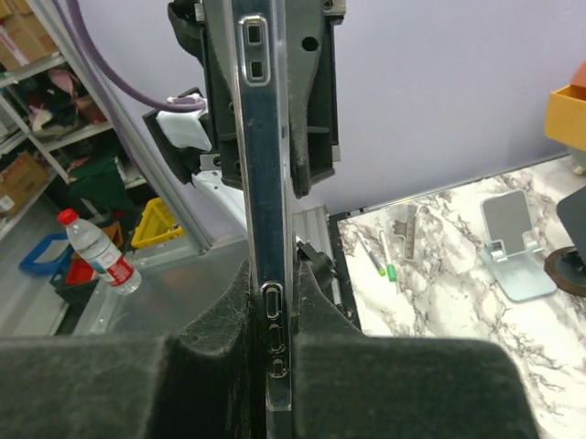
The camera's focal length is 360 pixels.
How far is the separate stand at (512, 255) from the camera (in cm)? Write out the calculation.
Actual span ≈ 15.4 cm
Endpoints: (493, 198), (528, 299)
Span in the image = √((528 − 493)² + (299 − 198)²) = 107 px
Depth = focal length × actual span ÷ span in the image = 360 × 15.4 ÷ 107 = 51.8 cm
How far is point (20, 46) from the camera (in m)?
1.796
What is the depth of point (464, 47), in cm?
63.0
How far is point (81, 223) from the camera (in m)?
0.722
